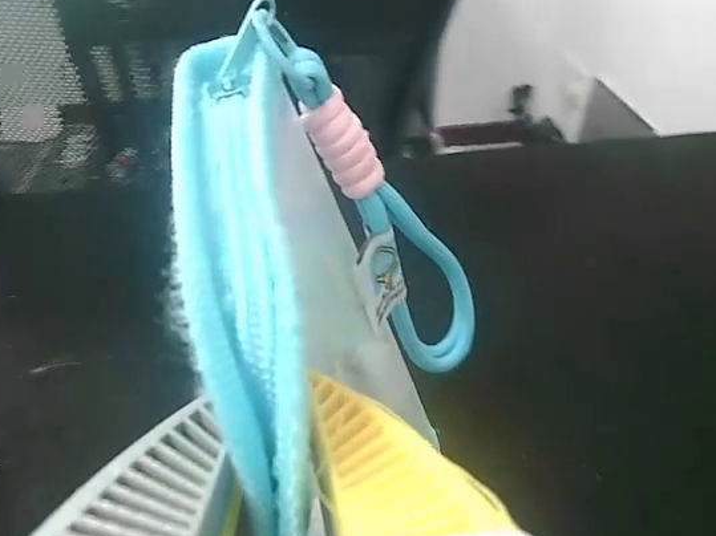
Question: I want to know how far the spot at column 243, row 461 is from the camera. Tell me briefly.
Answer: About 10.1 centimetres from the camera.

Question: Of the spot at column 254, row 508 and the spot at column 555, row 445, which has the smaller depth? Answer in a sentence.
Answer: The spot at column 254, row 508 is the nearer one.

Question: Compare the spot at column 156, row 401 with the spot at column 686, row 212: which one is closer to the camera? Answer in a sentence.
Answer: The spot at column 156, row 401 is closer to the camera.

